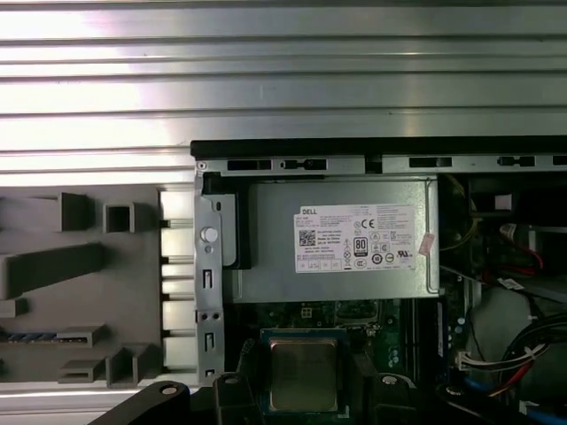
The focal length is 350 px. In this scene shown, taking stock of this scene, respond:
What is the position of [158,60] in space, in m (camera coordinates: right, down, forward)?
(-0.136, -0.171, 0.381)

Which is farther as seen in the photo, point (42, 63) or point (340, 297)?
point (42, 63)

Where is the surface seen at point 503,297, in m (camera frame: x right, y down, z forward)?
(0.246, 0.090, 0.386)

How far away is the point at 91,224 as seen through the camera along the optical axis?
37.4 cm

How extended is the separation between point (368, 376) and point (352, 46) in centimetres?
36.3

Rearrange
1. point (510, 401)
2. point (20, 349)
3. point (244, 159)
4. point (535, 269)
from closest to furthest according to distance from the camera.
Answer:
point (244, 159), point (535, 269), point (510, 401), point (20, 349)

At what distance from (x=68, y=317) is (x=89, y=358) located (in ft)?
0.160

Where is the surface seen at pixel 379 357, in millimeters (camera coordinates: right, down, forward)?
(102, 147, 368)

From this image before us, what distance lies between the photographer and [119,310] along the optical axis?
0.374 metres

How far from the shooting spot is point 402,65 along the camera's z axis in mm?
385

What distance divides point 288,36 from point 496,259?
33.1 centimetres

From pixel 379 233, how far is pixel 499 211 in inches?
3.30

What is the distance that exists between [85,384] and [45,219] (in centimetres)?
18.4

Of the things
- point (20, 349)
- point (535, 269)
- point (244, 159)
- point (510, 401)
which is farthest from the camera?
point (20, 349)

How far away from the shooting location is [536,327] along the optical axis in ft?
1.046

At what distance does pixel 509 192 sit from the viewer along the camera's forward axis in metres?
0.231

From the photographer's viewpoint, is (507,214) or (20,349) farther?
(20,349)

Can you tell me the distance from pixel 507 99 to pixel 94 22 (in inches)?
18.27

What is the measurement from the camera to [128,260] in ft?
1.229

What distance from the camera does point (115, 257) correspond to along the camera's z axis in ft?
1.228

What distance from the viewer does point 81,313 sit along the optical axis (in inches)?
14.68

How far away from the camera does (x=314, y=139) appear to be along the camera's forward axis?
8.36 inches

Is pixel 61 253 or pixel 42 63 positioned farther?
pixel 42 63
